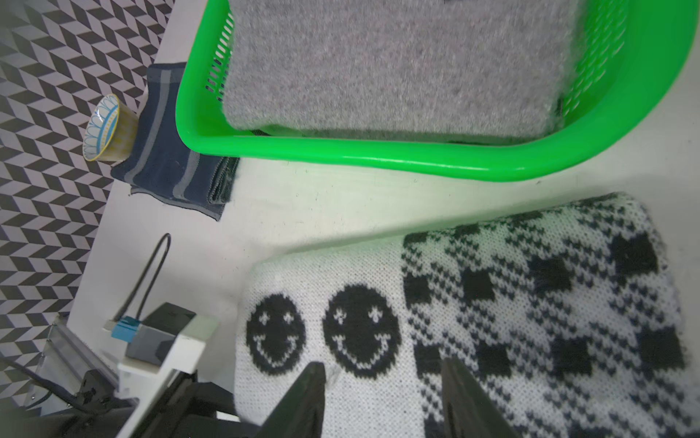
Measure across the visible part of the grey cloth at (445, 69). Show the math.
Real size ≈ 27.5 cm
Edges: (229, 69), (573, 69)
Size in the image = 573 - 229 = 344 px
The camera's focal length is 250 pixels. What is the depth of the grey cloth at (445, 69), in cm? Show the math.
Distance = focal length * real size / size in the image = 250 * 27.5 / 344 = 20.0 cm
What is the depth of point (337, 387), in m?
0.186
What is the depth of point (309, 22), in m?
0.210
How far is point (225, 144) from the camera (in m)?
0.216
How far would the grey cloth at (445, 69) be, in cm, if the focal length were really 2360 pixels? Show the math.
Distance = focal length * real size / size in the image = 2360 * 27.5 / 344 = 188.7 cm
